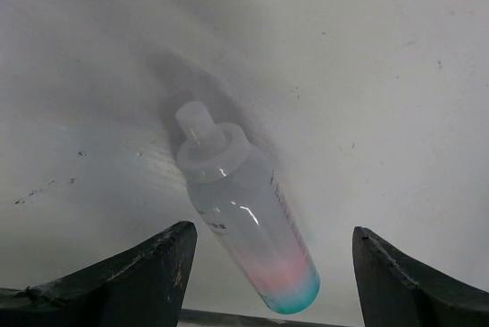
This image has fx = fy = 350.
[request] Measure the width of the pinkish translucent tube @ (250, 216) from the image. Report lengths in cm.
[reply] 4.1 cm
